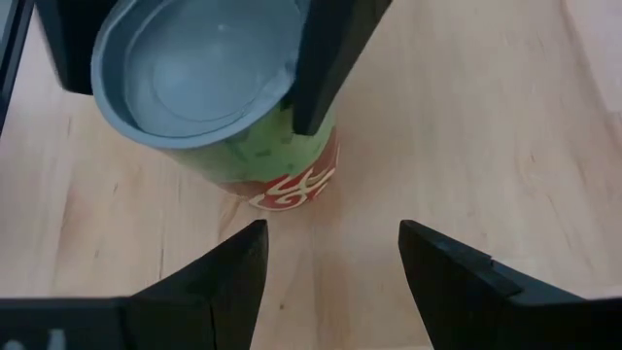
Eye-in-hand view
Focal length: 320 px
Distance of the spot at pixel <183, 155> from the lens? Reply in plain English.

The depth of the spot at pixel <183, 155> is 7.7 centimeters.

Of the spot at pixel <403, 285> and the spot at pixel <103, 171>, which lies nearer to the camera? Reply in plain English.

Of the spot at pixel <103, 171> and the spot at pixel <403, 285>, the one nearer the lens is the spot at pixel <403, 285>.

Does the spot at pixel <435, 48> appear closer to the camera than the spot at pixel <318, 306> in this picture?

no

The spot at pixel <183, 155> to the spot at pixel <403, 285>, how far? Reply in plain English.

As the crow flies, the spot at pixel <183, 155> to the spot at pixel <403, 285> is 10.5 centimeters.

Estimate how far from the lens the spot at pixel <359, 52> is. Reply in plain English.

Along the camera's viewing axis, the spot at pixel <359, 52> is 7.1 centimeters out.

